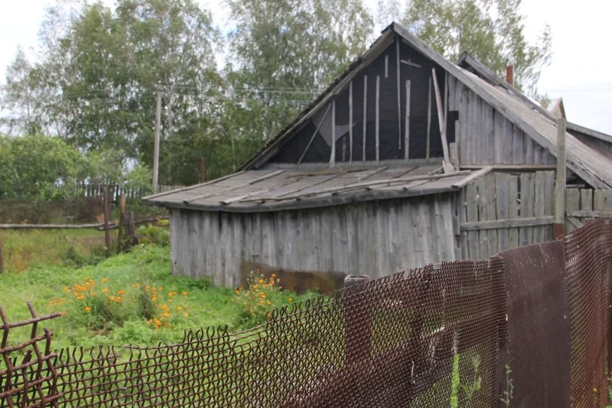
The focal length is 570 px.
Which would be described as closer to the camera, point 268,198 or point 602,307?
point 602,307

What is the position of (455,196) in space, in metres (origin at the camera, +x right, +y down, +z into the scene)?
(2.44, -0.12, 9.33)

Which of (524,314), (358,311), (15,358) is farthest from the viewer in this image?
(524,314)

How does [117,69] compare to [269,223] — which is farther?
[117,69]

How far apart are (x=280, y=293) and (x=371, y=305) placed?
8322 millimetres

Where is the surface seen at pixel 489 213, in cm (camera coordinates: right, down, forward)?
(310, 16, 962)

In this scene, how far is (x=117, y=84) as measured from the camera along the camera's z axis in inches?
1410

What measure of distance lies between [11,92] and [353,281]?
131 ft

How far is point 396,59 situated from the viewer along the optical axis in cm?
1323

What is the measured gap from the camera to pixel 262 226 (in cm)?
1188

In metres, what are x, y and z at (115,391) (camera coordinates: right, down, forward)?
(-0.60, 0.59, 1.80)

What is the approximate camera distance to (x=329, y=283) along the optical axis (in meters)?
10.9

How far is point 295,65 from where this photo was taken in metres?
31.3

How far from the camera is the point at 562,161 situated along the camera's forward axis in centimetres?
981

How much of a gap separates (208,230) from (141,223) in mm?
7577

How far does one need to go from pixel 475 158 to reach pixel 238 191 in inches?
210

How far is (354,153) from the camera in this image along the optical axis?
14.0m

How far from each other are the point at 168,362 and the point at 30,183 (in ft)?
67.3

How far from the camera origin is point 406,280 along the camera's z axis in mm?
2639

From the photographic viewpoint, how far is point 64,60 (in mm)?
36155

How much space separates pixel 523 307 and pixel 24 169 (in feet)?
65.8

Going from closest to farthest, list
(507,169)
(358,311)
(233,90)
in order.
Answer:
1. (358,311)
2. (507,169)
3. (233,90)

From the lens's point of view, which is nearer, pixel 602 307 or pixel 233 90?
pixel 602 307
